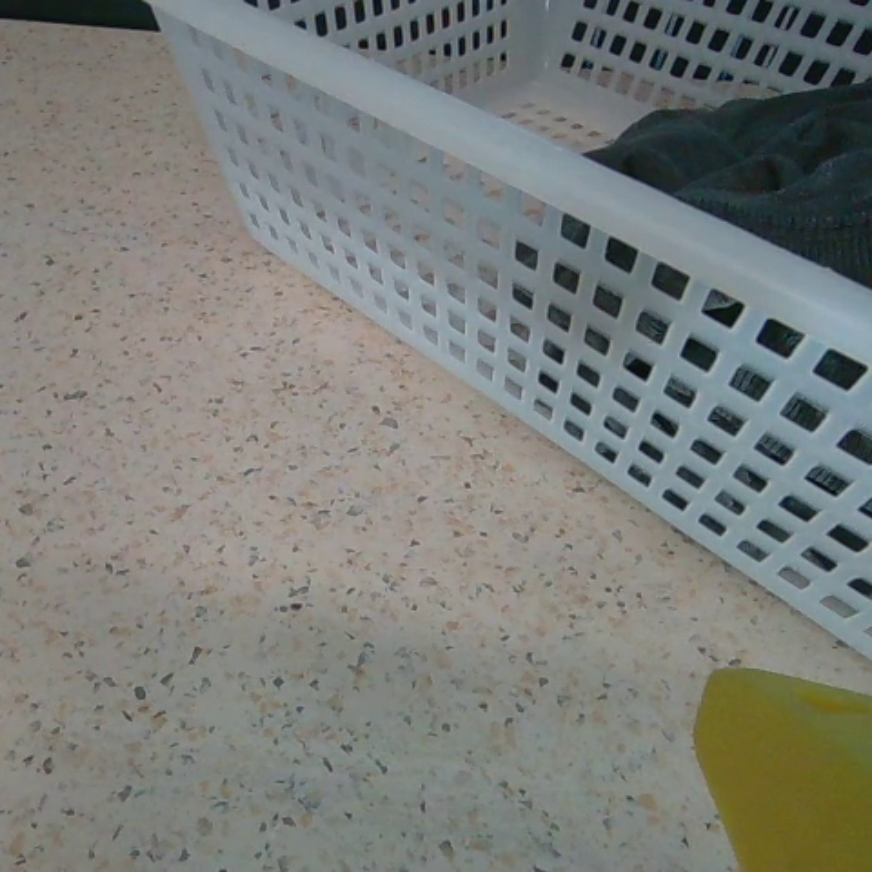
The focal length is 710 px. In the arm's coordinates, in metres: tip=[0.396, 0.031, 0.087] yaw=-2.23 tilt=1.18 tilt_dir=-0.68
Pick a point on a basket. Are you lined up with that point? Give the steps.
Basket: at (529, 231)
Going straight down, the gripper lands at: (325, 840)
Error right in the picture ~ 0.040 m
Error up in the picture ~ 0.097 m
Picture right, in the arm's axes = (cos(yaw), sin(yaw)) = (cos(-2.23), sin(-2.23)) = (-0.612, -0.790)
Picture up, in the arm's axes = (-sin(yaw), cos(yaw)) = (0.790, -0.612)
Move = error right * picture right + error up * picture up = 0.040 * (-0.612, -0.790) + 0.097 * (0.790, -0.612) = (0.052, -0.091) m
Target = tip + move = (0.396, 0.031) + (0.052, -0.091) = (0.448, -0.060) m
Length of the move = sqrt(0.052**2 + (-0.091)**2) = 0.105 m
Lined up (within 0.02 m)? 0.105 >= 0.02, so no
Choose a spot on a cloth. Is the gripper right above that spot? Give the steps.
Cloth: at (734, 158)
Going straight down, the gripper lands at: (325, 840)
Error right in the picture ~ 0.140 m
Error up in the picture ~ 0.200 m
Picture right, in the arm's axes = (cos(yaw), sin(yaw)) = (cos(-2.23), sin(-2.23)) = (-0.612, -0.790)
Picture up, in the arm's axes = (-sin(yaw), cos(yaw)) = (0.790, -0.612)
Move = error right * picture right + error up * picture up = 0.140 * (-0.612, -0.790) + 0.200 * (0.790, -0.612) = (0.072, -0.233) m
Target = tip + move = (0.396, 0.031) + (0.072, -0.233) = (0.468, -0.202) m
Length of the move = sqrt(0.072**2 + (-0.233)**2) = 0.244 m
Lined up (within 0.02 m)? 0.244 >= 0.02, so no
